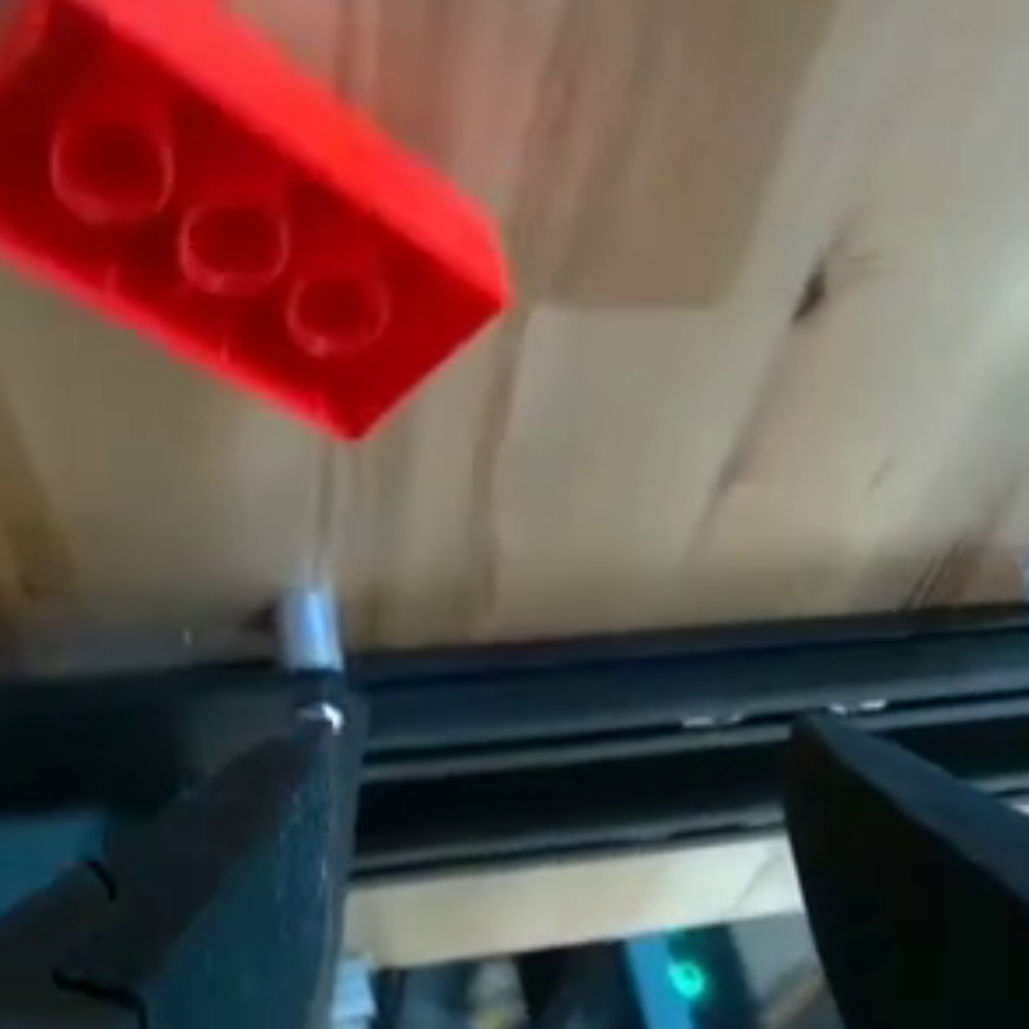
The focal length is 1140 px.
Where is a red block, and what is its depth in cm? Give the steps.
Position in the image: (204, 190)
Edge pixels: (130, 325), (309, 79)
Apparent size = sqrt((309 - 130)^2 + (325 - 79)^2) = 304 px
Physical size ≈ 3.6 cm
Depth = focal length * physical size / apparent size = 1140 * 3.6 / 304 = 13.5 cm
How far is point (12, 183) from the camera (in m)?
0.12
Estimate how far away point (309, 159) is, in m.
0.12
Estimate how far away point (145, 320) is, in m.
0.13
